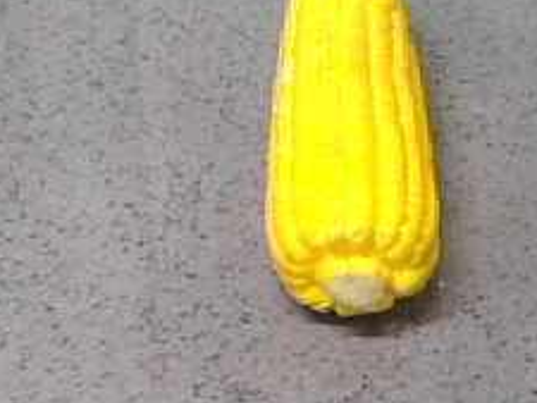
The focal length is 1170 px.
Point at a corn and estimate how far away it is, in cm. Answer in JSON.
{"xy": [352, 196], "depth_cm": 34.0}
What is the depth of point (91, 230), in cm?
39.7
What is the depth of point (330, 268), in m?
0.339
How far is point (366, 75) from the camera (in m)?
0.375
